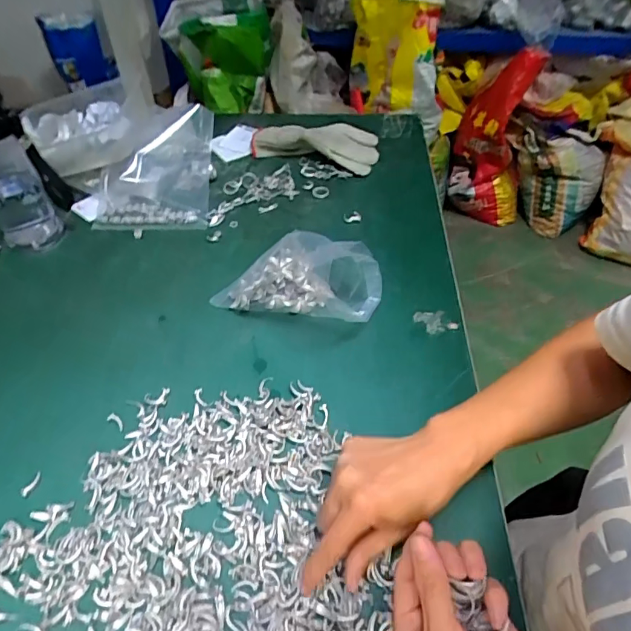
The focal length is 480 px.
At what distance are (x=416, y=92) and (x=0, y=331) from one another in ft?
4.488

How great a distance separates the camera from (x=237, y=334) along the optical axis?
20.41 inches

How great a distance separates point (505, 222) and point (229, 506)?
5.755ft

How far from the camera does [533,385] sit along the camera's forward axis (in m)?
0.375

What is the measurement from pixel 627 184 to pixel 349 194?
4.242 ft

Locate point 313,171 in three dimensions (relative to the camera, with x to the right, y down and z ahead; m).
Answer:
(-0.002, -0.215, 0.719)

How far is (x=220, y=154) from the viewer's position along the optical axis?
0.760 meters

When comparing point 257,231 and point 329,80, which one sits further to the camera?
point 329,80

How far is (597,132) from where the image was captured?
1.623 m

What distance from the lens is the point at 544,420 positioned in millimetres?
375

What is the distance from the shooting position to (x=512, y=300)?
162.1 cm

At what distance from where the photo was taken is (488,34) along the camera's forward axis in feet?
4.928

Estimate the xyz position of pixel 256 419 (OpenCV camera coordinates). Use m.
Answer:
(-0.053, 0.094, 0.432)

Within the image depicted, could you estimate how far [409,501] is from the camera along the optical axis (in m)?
0.320

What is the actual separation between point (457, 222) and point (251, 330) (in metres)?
1.514

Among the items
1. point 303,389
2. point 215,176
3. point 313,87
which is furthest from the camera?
point 313,87

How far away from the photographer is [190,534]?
36.8 centimetres

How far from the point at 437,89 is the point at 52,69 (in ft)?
4.972

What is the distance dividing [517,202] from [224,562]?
1783mm

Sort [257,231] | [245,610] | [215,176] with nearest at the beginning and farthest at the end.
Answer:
1. [245,610]
2. [257,231]
3. [215,176]

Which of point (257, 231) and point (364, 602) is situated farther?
point (257, 231)

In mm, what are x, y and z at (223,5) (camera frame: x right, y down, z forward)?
(-277, -936, 1456)

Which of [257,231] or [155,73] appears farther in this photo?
[155,73]
